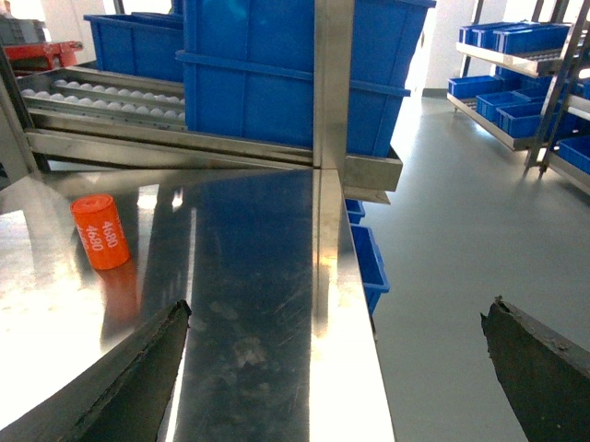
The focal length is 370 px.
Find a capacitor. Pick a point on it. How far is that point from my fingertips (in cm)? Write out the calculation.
Where the fingertips would meet: pixel (333, 314), depth ≈ 10.1 cm
Capacitor: pixel (100, 232), depth ≈ 43.3 cm
Ahead = object depth − fingertip depth = 43.3 − 10.1 = 33.2 cm
Right of the fingertips ≈ -24.4 cm
Down from the fingertips ≈ -2.1 cm
Total distance = √(ahead² + right² + down²) = √(33.2² + (-24.4)² + (-2.1)²) = 41.3 cm
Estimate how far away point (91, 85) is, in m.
1.135
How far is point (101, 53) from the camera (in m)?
1.140
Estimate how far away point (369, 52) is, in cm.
71.9
